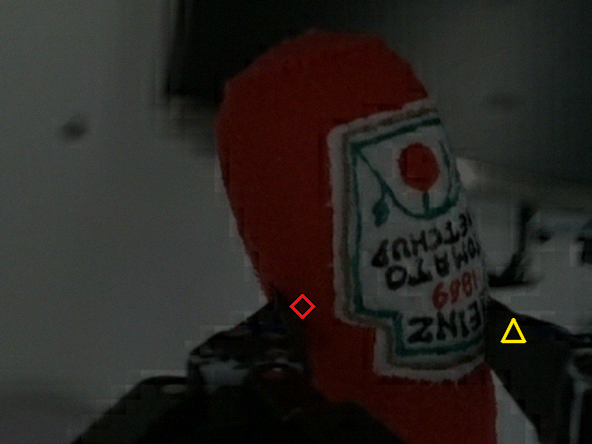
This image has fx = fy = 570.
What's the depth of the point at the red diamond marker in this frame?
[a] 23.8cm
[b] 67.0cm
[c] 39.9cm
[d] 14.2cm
[d]
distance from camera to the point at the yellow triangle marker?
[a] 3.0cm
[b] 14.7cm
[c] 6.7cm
[b]
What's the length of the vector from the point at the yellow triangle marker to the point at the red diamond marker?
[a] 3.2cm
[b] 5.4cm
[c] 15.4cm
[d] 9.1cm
[b]
